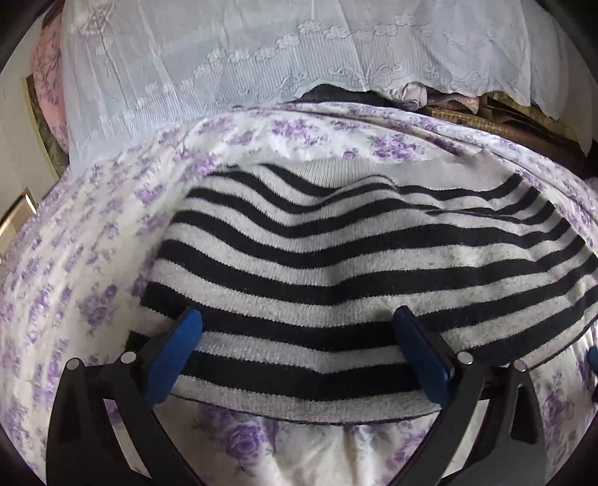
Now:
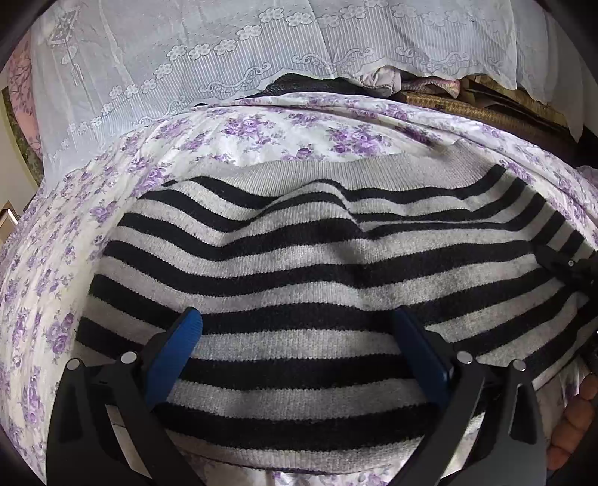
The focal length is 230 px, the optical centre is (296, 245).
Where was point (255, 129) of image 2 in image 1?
[301, 131]
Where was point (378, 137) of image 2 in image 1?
[413, 146]
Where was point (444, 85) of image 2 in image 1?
[465, 101]
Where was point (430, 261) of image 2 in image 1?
[471, 239]
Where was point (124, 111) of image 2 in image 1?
[159, 107]
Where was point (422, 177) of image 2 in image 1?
[455, 180]
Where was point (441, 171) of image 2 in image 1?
[469, 176]
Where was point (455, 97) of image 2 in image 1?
[475, 113]
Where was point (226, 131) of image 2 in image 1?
[274, 131]
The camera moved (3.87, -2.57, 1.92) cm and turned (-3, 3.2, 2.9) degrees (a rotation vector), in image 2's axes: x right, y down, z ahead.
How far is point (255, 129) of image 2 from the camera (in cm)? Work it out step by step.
Match in image 1: (301, 131)
Lens distortion: too large to triangulate
Depth: about 29.0 cm
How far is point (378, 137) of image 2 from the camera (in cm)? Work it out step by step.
Match in image 1: (413, 146)
Lens distortion: too large to triangulate
Depth: about 24.9 cm
